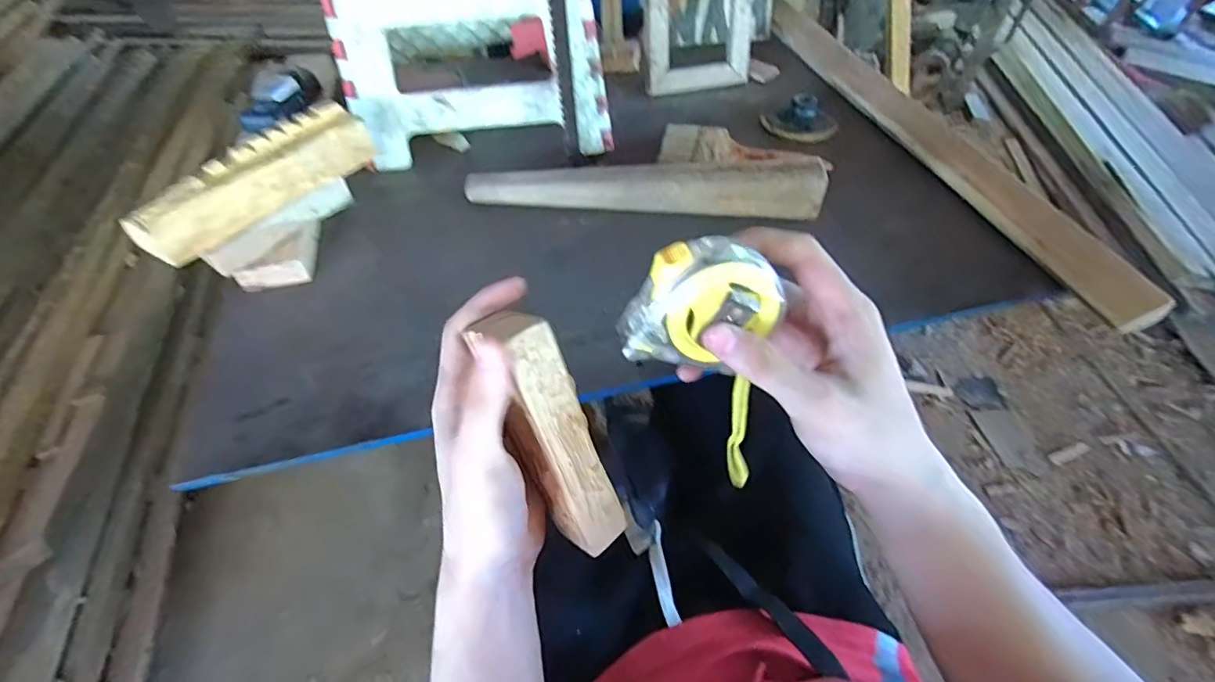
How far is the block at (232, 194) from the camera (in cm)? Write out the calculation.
Edge pixels: (138, 246), (361, 122)
Actual size ≈ 23.2 cm
Size in the image = √((361 − 138)² + (246 − 122)²) = 255 px
Focal length ≈ 530 px
Distance from the camera = focal length × actual size / size in the image = 530 × 23.2 / 255 = 48.2 cm
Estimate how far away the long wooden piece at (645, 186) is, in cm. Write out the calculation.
Edge pixels: (463, 190), (827, 190)
Actual size ≈ 37.5 cm
Size in the image = 827 − 463 = 364 px
Distance from the camera = focal length × actual size / size in the image = 530 × 37.5 / 364 = 54.6 cm
